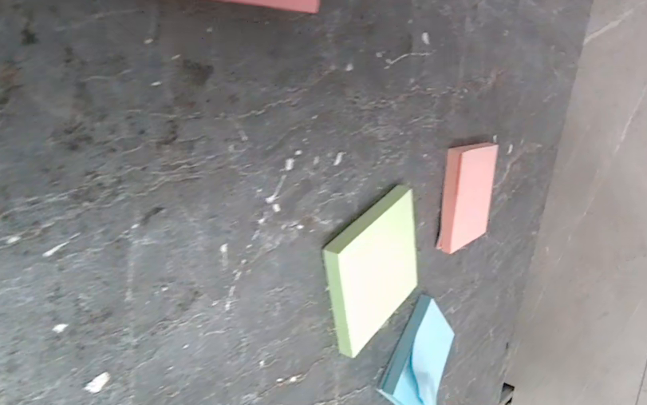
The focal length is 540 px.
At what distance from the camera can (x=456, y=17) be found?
1.205 feet

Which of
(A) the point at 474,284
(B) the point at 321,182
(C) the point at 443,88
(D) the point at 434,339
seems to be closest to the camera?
(B) the point at 321,182

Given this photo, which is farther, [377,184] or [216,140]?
[377,184]

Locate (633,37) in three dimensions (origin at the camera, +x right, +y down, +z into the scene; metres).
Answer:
(0.411, -0.212, 0.653)

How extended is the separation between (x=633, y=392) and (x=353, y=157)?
0.583m

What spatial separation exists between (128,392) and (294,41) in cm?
15.1

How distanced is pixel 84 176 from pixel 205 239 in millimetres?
54

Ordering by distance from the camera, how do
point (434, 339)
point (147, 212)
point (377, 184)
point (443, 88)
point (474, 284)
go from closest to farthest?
1. point (147, 212)
2. point (377, 184)
3. point (443, 88)
4. point (434, 339)
5. point (474, 284)

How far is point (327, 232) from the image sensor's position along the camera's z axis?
0.307 metres

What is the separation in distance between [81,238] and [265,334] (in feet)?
0.347

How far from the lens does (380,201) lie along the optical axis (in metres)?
0.342

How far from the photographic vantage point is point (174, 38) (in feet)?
0.710

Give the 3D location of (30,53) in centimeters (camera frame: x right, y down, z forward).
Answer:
(-7.6, -3.7, 18.5)

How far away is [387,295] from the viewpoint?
35.4 centimetres

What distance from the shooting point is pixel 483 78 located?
42.0 cm

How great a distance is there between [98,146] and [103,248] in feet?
0.107

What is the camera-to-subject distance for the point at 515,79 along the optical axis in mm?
474

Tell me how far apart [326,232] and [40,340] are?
13.9 centimetres

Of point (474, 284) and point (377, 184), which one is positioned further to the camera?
point (474, 284)

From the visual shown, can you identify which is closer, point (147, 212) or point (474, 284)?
point (147, 212)

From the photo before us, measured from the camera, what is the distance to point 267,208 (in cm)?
26.9

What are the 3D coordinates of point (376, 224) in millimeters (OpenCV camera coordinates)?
(33, 12, 325)

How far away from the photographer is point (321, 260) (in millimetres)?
310
